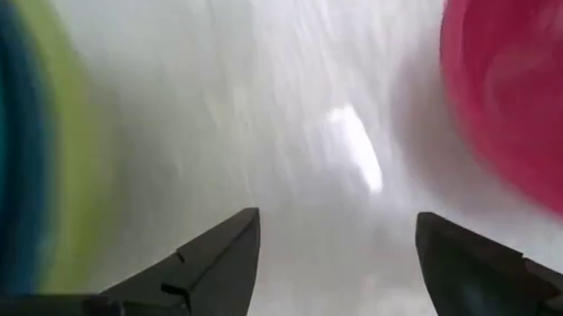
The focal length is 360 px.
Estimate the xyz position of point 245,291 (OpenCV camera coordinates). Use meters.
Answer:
(-0.009, 0.033, 0.088)

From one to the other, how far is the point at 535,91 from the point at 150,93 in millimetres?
162

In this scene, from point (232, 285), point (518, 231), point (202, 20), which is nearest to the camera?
point (232, 285)

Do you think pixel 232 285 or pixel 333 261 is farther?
pixel 333 261

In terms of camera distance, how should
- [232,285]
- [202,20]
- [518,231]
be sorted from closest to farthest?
[232,285], [518,231], [202,20]

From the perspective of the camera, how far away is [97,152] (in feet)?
0.554

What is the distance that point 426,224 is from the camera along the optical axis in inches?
3.62

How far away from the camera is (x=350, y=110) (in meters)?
0.160

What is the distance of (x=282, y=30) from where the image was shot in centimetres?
17.1

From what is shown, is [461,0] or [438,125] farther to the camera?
[438,125]

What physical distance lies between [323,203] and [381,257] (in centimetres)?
3.3

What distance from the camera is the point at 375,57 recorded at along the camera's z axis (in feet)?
0.537

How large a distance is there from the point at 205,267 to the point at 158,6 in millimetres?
153

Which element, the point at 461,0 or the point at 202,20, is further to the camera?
the point at 202,20

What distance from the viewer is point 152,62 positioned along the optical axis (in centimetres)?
17.4

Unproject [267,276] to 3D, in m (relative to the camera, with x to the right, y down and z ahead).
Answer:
(-0.006, 0.050, 0.151)

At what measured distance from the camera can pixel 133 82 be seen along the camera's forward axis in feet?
0.569

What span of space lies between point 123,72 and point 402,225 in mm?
145

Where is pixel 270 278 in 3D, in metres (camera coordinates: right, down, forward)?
(-0.004, 0.051, 0.150)

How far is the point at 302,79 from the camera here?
0.165 meters

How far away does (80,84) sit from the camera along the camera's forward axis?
175 mm

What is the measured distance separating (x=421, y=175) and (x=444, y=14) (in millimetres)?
67

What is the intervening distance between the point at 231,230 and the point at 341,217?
0.075 m
